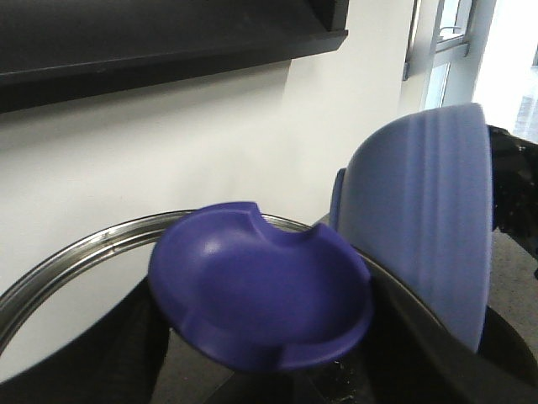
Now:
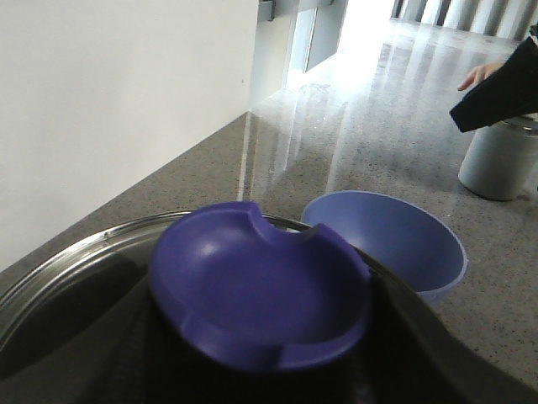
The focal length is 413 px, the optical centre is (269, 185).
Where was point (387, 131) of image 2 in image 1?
hidden
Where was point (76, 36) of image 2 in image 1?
[287, 134]
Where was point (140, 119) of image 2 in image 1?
[314, 182]
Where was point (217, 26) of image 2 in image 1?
[369, 109]
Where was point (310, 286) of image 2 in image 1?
moved
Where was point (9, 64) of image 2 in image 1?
[254, 156]
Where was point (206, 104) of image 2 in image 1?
hidden
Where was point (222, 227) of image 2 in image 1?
moved
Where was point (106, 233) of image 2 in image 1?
moved
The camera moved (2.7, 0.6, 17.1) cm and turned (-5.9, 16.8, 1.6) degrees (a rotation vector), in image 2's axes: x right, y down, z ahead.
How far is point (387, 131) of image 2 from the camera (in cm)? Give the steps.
Match in image 1: hidden, so can't triangulate
Estimated depth ≈ 78.2 cm
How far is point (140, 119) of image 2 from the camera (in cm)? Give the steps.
Match in image 1: (314, 182)
Lens distortion: small
With the camera's turn undone = (314, 182) rotated by (5.9, -16.8, -1.6) degrees = (191, 139)
Parallax in x = 191 - 140 = 51 px
Pixels from centre = 191 - 269 = -78 px
Depth = (focal length · move right - pixels from centre · move ahead) / parallax = (413 · 2.7 - (-78) · 17.1) / 51 = (1115.1 - (-1333.8)) / 51 = 2448.9 / 51 = 48.0 cm
